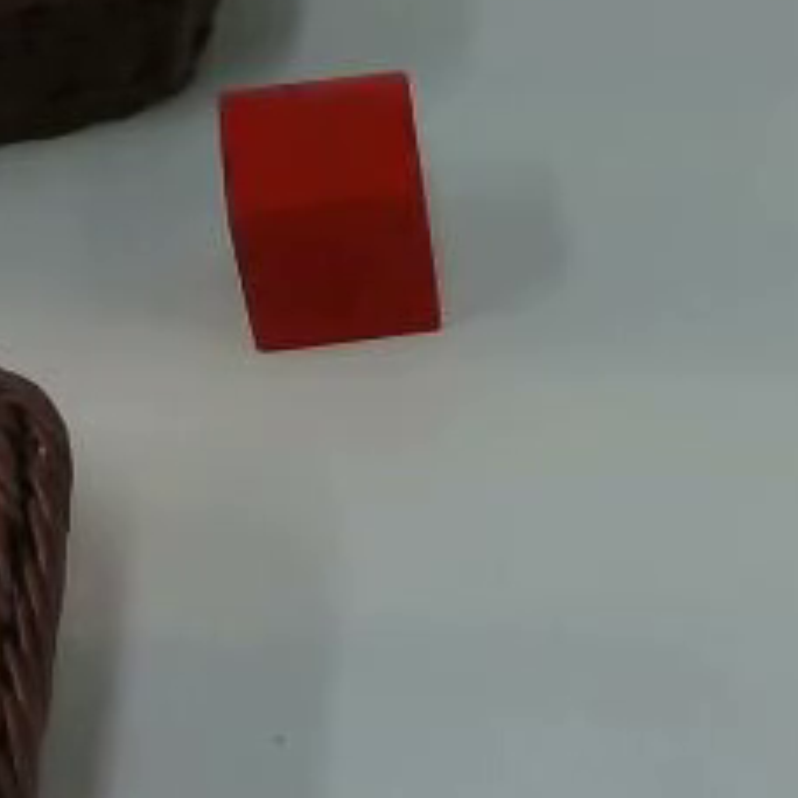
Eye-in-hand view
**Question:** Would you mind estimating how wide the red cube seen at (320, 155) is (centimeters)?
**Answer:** about 4.7 centimeters

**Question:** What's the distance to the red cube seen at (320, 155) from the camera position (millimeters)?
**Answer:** about 534 millimeters

